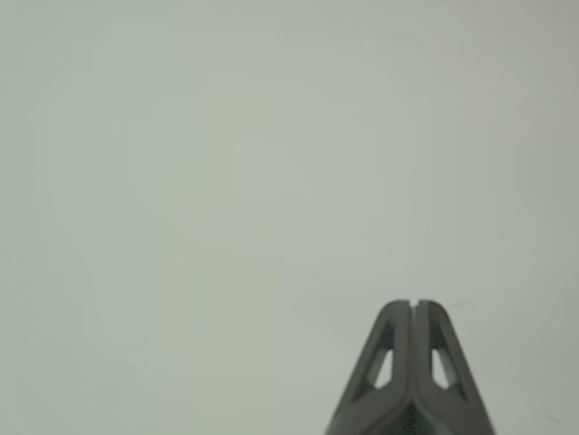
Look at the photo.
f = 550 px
Report the point-to-point distance between the spot at (23, 292) and the spot at (32, 207). I need it in mm. Just the number.
124
The spot at (199, 337) vs the spot at (211, 117), which is nearer the lens?
spot at (211, 117)
what is distance of the spot at (23, 292) to the camera
I need it in mm. Just the number.
770
depth from camera for the spot at (323, 369)
I need it in mm. Just the number.
766
What's the as-the-crow-flies distance from the spot at (203, 299) to the spot at (211, 117)? I need it in mm. Just the number.
239
Depth of the spot at (203, 299) from the viewer? I need it in mm. Just the number.
742
For the log: distance between the spot at (199, 337) and the spot at (323, 369)? I need it in mm. Just the number.
173
Where along the depth axis is the spot at (32, 207), counting from the camera? I need it in mm. Just the number.
716
